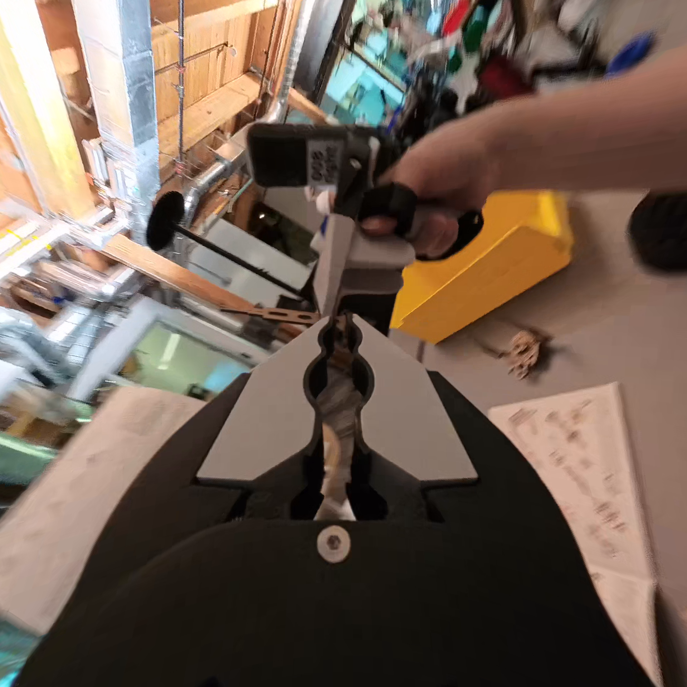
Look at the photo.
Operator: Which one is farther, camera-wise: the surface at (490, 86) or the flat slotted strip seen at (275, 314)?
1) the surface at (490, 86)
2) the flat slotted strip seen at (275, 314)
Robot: 1
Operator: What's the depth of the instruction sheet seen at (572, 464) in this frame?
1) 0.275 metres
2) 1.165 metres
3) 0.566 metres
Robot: 1
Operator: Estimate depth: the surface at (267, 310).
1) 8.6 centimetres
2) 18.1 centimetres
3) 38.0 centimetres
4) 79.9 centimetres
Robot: 2
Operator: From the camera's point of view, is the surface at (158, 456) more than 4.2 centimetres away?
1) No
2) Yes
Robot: 2
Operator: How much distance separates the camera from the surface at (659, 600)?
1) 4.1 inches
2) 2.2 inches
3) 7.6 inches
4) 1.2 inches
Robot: 3
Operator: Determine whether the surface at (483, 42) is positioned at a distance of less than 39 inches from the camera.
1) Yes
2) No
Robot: 2
